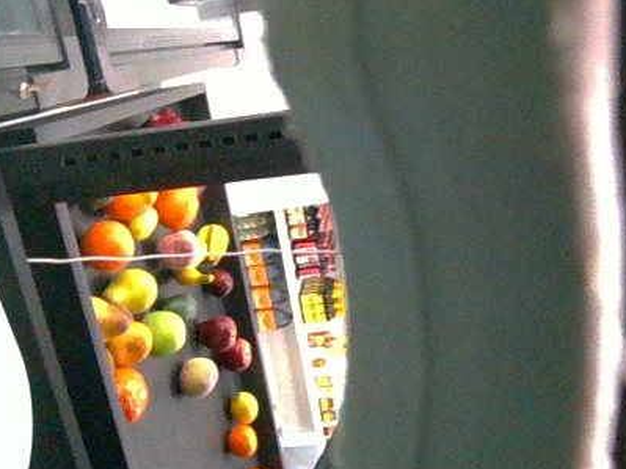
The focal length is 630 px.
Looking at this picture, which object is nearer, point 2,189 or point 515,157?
point 515,157

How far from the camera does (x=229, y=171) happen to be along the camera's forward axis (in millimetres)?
675

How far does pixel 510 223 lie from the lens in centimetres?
4.4

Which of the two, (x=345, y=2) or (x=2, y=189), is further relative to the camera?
(x=2, y=189)

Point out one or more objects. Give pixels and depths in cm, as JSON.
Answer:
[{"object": "basket handle", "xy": [484, 240], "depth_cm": 4.5}]

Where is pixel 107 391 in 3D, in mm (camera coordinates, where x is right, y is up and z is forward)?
(-269, -207, 844)

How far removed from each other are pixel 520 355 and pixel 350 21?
2.8cm

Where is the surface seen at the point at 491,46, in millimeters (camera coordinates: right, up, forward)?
(12, 13, 41)

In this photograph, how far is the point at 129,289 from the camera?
1.022 m

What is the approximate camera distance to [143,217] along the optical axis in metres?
1.096

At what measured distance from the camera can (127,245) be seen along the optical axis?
0.984 metres

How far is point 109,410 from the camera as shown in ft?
2.780

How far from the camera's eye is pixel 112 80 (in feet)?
2.553

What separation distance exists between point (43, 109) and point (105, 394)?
39.4 cm

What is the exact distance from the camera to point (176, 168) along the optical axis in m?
0.679
